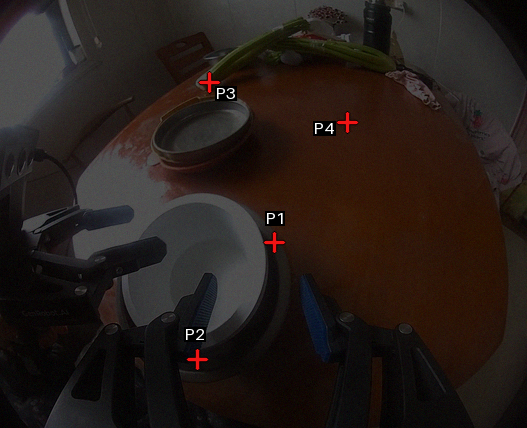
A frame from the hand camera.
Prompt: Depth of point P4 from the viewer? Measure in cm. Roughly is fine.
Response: 27cm from the camera.

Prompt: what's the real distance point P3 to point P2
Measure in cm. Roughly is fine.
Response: Looks like 53cm.

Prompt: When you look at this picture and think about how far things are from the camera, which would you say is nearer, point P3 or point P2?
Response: It looks like point P2 is nearer.

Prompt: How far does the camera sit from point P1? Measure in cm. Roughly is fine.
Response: It's about 13cm away.

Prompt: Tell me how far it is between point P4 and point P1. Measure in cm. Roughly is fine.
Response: I'd say 26cm.

